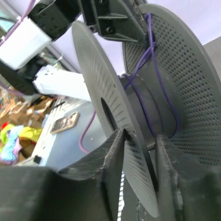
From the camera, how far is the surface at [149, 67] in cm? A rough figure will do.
19 cm
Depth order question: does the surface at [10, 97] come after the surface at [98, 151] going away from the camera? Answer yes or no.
Yes
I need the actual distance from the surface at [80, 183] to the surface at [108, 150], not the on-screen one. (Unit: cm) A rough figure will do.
5 cm
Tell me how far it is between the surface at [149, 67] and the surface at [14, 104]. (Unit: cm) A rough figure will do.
400 cm
